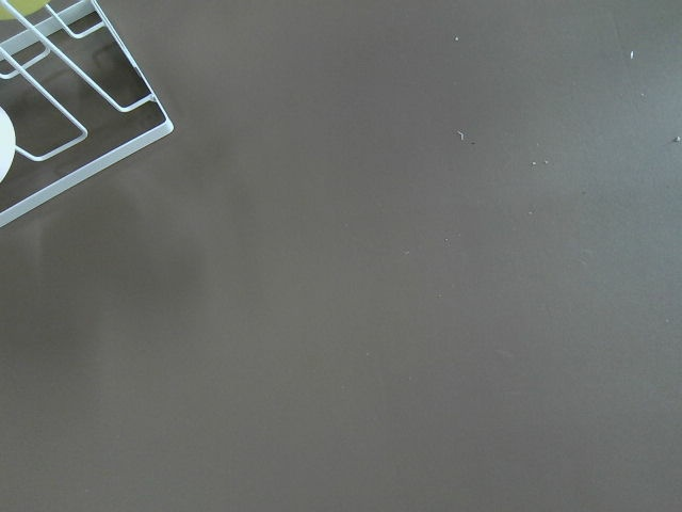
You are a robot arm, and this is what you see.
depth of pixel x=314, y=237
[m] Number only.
0.370
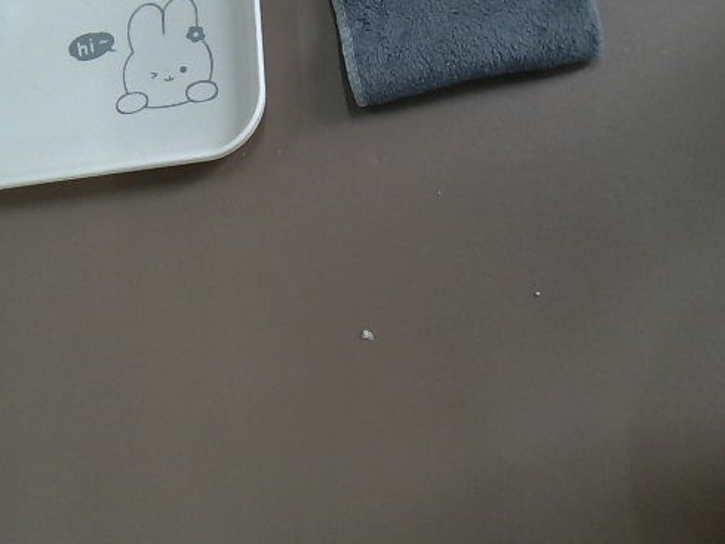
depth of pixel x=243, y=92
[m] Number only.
0.364
